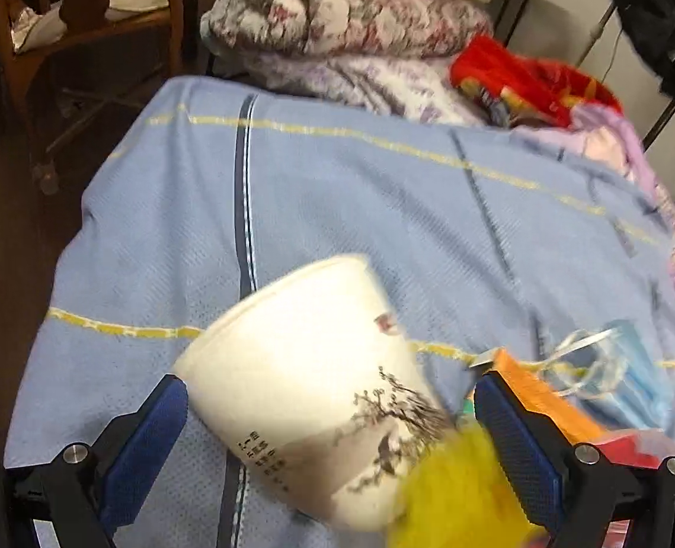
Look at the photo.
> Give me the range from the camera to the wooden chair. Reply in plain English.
I'd say 430 mm.
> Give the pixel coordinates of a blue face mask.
(627, 376)
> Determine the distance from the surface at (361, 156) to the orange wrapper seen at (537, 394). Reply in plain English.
Straight line: 174 mm.
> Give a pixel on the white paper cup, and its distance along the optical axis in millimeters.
(312, 389), 104 mm
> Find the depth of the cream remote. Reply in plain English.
I don't see the cream remote anywhere in the frame.
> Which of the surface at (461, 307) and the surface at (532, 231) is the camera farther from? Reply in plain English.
the surface at (532, 231)
